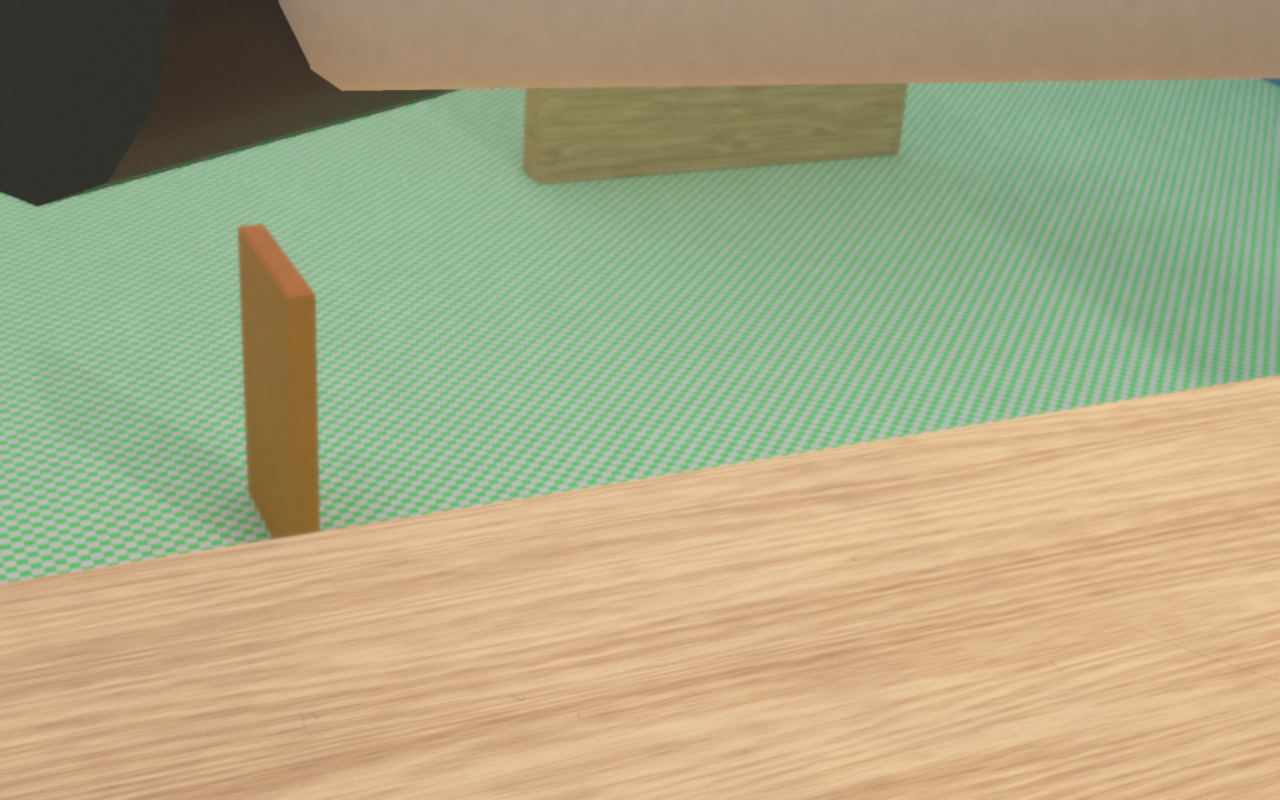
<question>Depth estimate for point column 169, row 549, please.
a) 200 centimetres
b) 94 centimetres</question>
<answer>a</answer>
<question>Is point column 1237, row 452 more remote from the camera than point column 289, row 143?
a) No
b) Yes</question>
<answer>a</answer>
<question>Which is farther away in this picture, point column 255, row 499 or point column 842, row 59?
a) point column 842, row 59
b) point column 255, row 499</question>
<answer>b</answer>
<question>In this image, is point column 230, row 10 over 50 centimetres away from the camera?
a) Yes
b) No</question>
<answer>b</answer>
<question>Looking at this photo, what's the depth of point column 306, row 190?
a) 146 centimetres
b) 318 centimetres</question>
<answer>b</answer>
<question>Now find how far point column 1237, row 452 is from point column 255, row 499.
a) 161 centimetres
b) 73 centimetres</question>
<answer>a</answer>
